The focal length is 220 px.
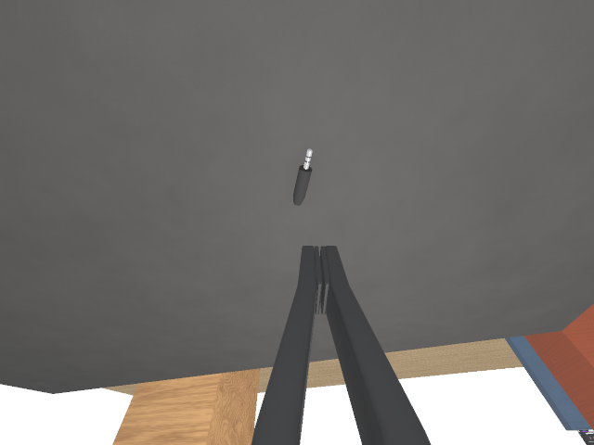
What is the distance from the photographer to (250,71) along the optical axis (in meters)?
0.12

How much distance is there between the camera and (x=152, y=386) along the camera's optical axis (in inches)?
38.47

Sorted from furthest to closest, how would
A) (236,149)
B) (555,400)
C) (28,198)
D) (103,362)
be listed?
(555,400)
(103,362)
(28,198)
(236,149)

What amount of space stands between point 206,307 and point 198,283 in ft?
0.20

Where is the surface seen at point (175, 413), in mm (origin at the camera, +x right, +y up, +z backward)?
(-475, -751, -865)

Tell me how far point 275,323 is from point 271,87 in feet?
1.03

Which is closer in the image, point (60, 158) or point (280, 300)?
point (60, 158)

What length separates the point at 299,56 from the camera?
11.7cm

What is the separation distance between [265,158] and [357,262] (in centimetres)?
15.0

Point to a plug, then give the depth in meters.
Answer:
(303, 180), 0.157 meters

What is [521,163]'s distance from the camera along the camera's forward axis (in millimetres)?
161

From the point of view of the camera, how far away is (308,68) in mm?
120

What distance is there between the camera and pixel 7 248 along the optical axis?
21.5cm

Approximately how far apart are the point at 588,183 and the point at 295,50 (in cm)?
24.5

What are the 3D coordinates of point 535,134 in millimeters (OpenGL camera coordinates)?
(159, 58, -147)

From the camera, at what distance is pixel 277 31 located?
11.0cm

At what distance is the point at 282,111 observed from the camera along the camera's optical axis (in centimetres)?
13.5
